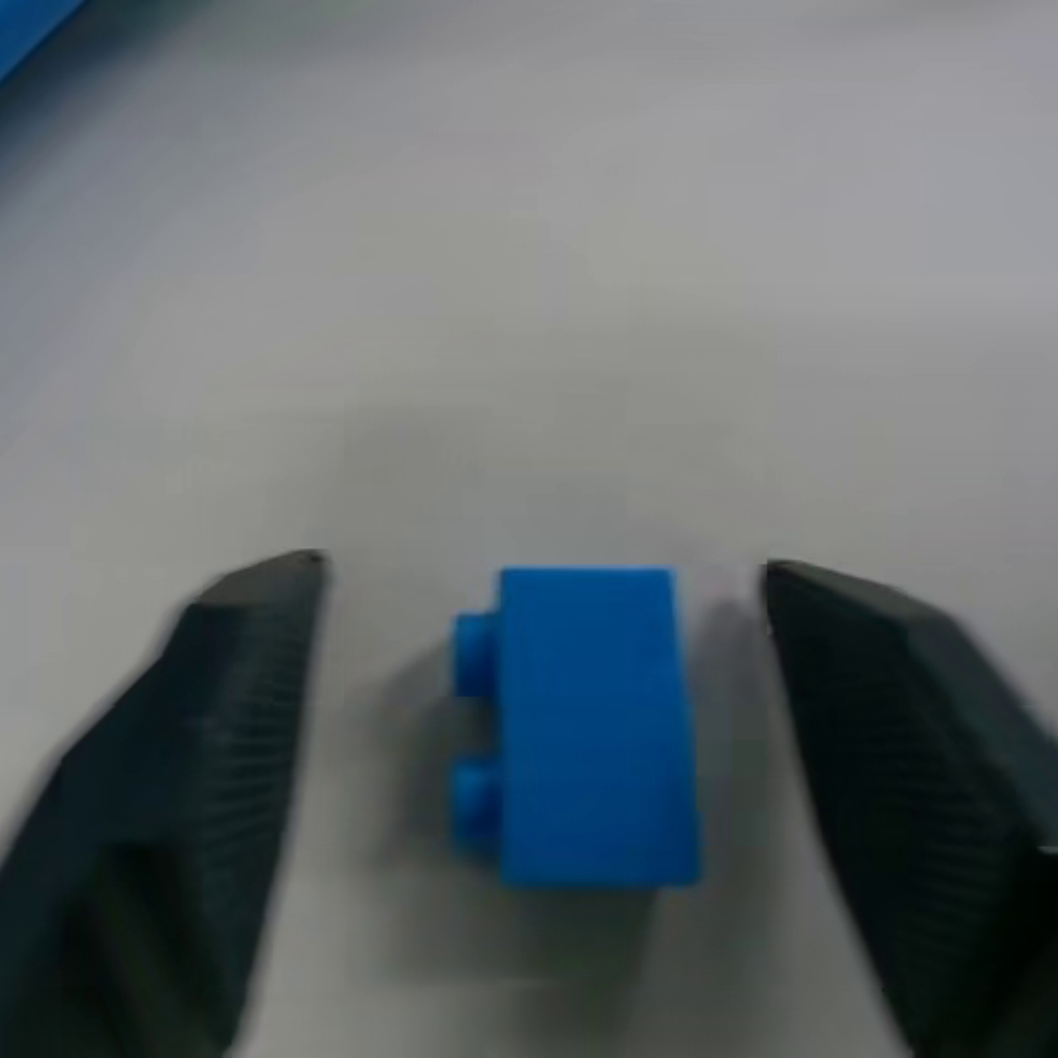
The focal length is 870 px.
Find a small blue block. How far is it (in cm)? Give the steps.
Position in the image: (585, 799)
Endpoints: (576, 569), (576, 884)
Apparent span = 884 - 569 = 315 px
Real span: about 3.1 cm
Depth = focal length * real span / apparent span = 870 * 3.1 / 315 = 8.6 cm
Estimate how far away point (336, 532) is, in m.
0.11
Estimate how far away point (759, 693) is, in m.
0.10
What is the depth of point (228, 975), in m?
0.07
